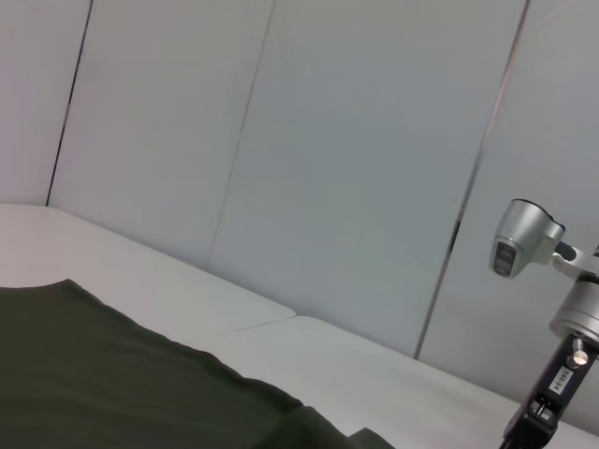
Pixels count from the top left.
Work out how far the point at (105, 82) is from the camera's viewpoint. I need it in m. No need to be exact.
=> 1.09
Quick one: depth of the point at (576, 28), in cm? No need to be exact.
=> 74
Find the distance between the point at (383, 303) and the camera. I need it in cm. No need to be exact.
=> 85
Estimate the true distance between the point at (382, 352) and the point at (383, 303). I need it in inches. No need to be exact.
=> 3
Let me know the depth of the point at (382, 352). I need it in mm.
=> 802
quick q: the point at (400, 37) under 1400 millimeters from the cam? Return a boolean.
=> True
